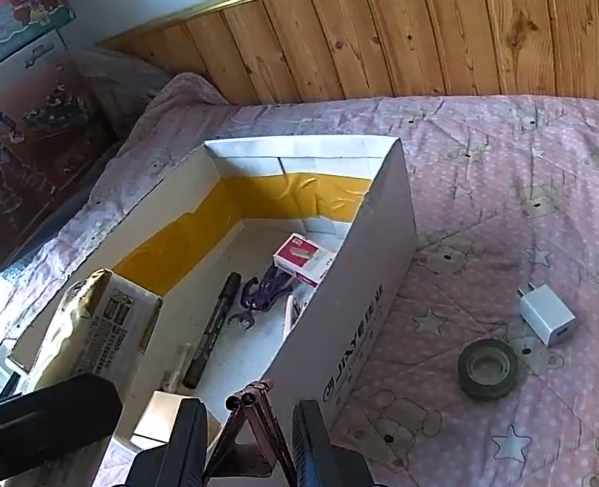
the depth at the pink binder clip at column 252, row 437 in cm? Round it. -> 12 cm
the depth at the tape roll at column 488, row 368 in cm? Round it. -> 31 cm
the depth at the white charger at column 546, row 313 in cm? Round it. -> 31 cm
